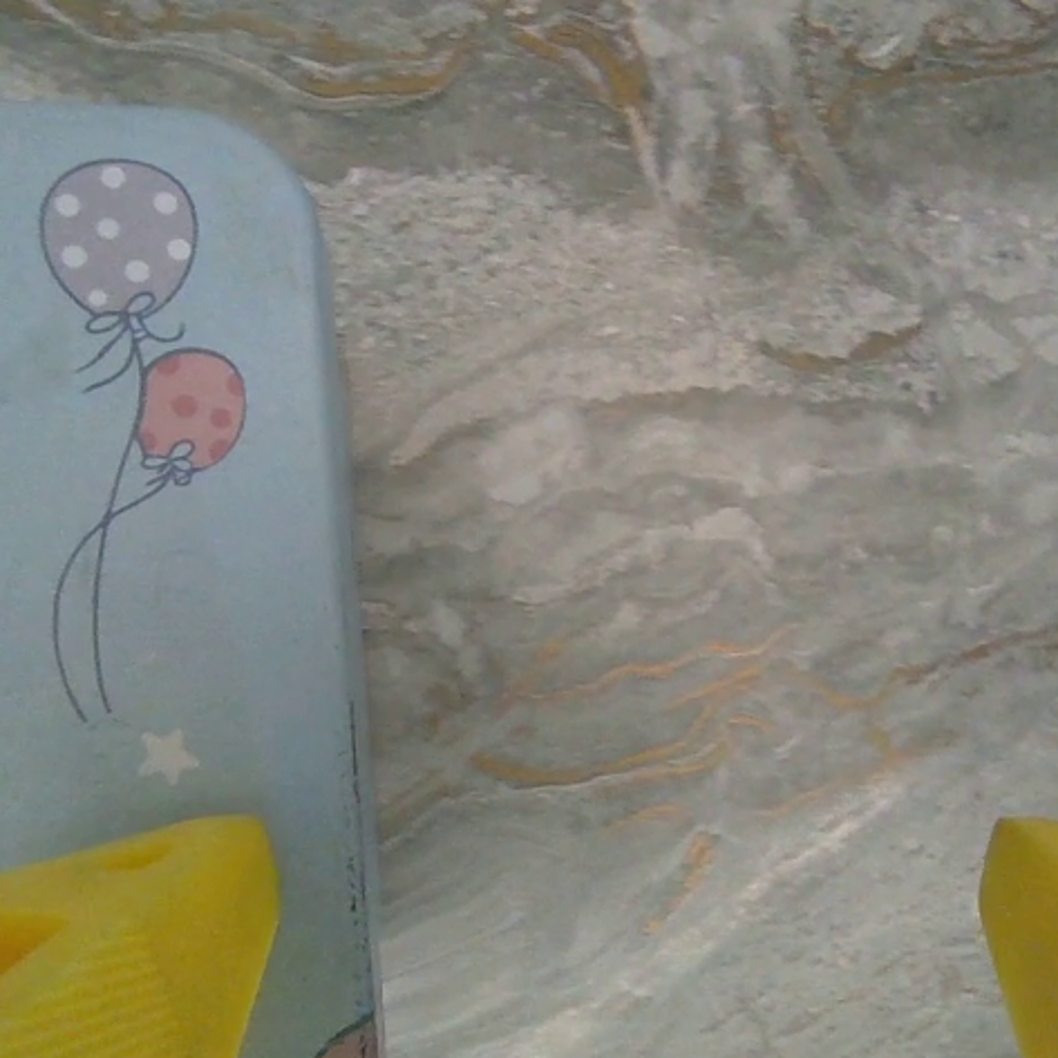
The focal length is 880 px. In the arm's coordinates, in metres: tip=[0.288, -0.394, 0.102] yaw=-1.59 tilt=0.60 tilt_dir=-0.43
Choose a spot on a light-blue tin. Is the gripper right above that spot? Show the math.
Light-blue tin: at (112, 560)
Going straight down, the gripper lands at: (505, 745)
Error right in the image ~ -0.057 m
Error up in the image ~ 0.033 m
Image right, in the arm's axes = (cos(yaw), sin(yaw)) = (cos(-1.59), sin(-1.59)) = (-0.019, -1.000)
Image up, in the arm's axes = (-sin(yaw), cos(yaw)) = (1.000, -0.019)
Move = error right * image right + error up * image up = -0.057 * (-0.019, -1.000) + 0.033 * (1.000, -0.019) = (0.034, 0.056) m
Goal = tip + move = (0.288, -0.394) + (0.034, 0.056) = (0.322, -0.338) m
Distance to move = sqrt(0.034**2 + 0.056**2) = 0.066 m
Lined up (within 0.02 m)? 0.066 >= 0.02, so no
